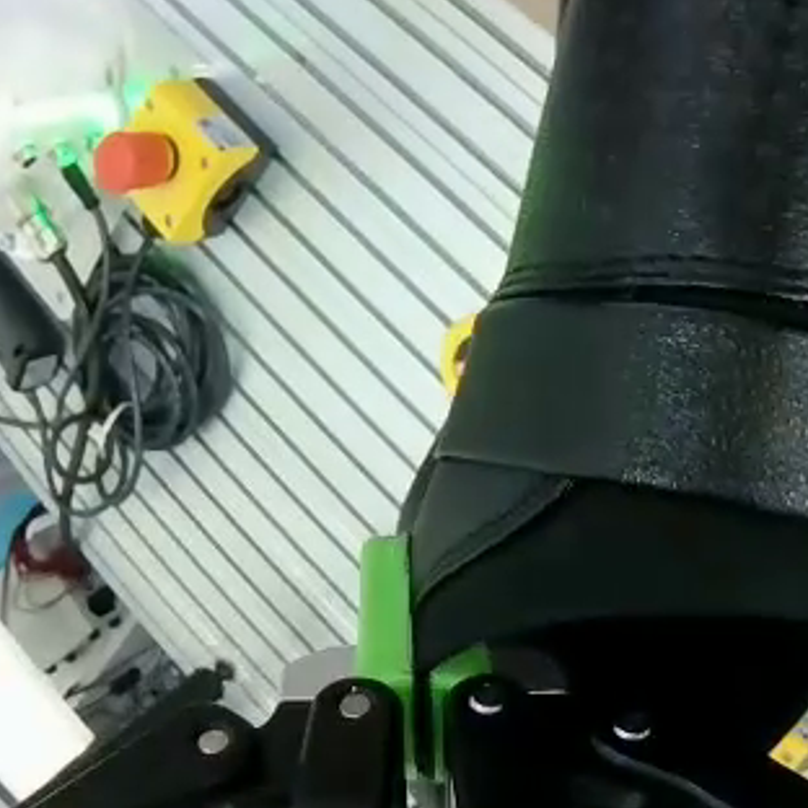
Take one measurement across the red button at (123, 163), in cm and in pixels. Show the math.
True span ~ 5.1 cm
Edges: (94, 163), (177, 163)
Span in the image = 177 - 94 = 83 px
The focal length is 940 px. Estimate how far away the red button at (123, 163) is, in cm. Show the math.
Distance = focal length * true span / span in the image = 940 * 5.1 / 83 = 57.8 cm
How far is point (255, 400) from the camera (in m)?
0.653
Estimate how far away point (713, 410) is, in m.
0.099
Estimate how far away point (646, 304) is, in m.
0.108
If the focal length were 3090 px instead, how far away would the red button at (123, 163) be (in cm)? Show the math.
Distance = focal length * true span / span in the image = 3090 * 5.1 / 83 = 189.9 cm
